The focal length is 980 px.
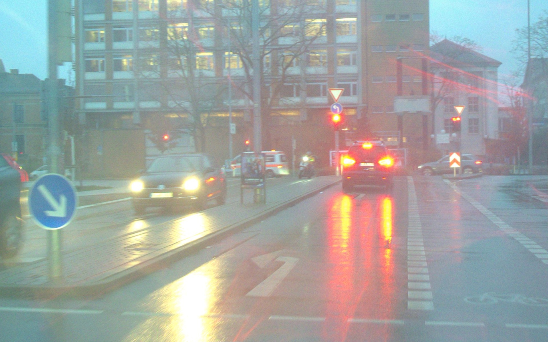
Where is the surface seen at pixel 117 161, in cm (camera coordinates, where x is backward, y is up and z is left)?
(-1048, 6, 166)

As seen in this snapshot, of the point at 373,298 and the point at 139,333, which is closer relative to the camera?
the point at 139,333

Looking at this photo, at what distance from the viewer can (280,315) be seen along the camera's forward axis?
8996mm

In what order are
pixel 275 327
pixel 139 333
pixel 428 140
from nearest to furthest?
pixel 275 327
pixel 139 333
pixel 428 140

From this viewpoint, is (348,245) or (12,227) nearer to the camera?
(12,227)

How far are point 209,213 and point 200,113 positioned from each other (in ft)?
3.54

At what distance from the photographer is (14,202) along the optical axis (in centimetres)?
1041

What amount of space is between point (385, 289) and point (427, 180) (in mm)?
5999

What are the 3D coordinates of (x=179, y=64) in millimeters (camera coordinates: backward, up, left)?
(-10473, 1096, 988)

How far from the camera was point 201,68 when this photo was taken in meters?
10.5

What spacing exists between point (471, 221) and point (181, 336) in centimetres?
4114

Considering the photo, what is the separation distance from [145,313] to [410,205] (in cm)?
4119

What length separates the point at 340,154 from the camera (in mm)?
51329

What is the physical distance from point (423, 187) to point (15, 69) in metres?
41.6

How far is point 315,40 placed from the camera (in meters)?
51.0

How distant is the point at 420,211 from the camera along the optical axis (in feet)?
166

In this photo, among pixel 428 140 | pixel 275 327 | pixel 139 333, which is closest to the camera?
pixel 275 327

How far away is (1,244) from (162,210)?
1.70m

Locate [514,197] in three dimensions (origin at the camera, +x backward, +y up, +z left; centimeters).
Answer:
(-4272, -128, -1060)

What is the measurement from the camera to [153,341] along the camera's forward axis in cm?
1034

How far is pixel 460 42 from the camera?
164 feet

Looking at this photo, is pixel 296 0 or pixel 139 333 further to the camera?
pixel 296 0

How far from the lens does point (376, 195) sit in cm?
5107
